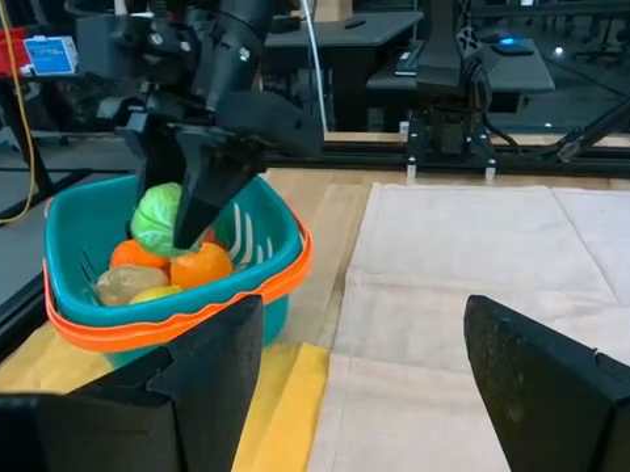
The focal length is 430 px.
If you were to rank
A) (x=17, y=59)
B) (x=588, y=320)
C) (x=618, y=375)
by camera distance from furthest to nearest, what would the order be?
(x=17, y=59) > (x=588, y=320) > (x=618, y=375)

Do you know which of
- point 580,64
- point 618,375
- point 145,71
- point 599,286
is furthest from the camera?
point 580,64

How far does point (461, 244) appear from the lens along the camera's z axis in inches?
17.21

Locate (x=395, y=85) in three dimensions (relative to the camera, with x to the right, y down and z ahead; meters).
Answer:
(0.164, -0.305, 0.862)

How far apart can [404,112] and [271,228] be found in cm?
65.0

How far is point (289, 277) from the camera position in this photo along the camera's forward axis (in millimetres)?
271

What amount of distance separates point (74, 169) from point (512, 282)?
123.25 inches

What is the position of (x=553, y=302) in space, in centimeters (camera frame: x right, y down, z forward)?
(20.2, 5.6, 35.2)

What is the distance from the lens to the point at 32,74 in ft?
6.212

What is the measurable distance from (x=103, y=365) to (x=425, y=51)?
491mm

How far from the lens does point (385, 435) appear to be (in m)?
0.258

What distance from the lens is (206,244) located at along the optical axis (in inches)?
14.64

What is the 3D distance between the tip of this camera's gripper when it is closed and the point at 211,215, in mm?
207

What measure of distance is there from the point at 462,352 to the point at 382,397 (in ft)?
0.245

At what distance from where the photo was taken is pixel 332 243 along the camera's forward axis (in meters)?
0.457

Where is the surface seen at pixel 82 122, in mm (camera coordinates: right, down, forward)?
(-1860, -906, 3440)

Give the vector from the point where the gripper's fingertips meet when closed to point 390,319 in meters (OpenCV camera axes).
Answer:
(0.049, 0.048, 0.239)

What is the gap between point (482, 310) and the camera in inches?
3.64

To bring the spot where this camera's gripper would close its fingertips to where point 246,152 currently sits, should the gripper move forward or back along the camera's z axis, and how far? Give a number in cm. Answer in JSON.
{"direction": "forward", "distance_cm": 17.1}

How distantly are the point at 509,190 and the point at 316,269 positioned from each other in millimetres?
289

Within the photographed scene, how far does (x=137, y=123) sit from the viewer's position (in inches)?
12.27

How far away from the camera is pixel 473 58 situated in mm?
516

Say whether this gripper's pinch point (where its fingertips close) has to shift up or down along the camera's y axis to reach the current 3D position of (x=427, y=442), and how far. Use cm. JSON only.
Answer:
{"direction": "down", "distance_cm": 10.4}

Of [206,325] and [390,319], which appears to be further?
[390,319]

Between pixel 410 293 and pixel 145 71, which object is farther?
pixel 410 293

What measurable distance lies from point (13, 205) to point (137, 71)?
9.209ft
